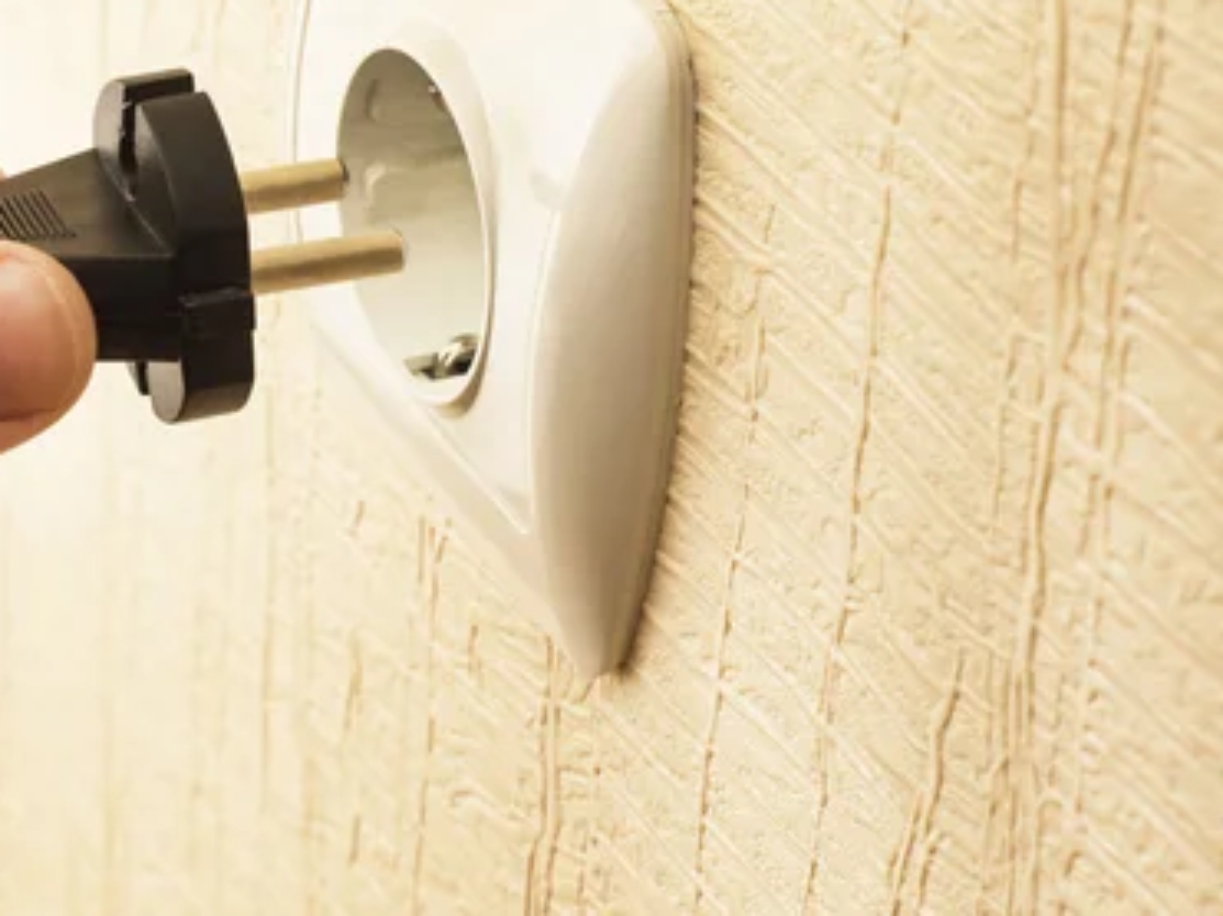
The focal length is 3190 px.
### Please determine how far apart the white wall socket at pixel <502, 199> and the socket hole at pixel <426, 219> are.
about 3.6 centimeters

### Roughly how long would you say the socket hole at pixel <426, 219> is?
about 4.1 centimeters

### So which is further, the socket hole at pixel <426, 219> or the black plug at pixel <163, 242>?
the socket hole

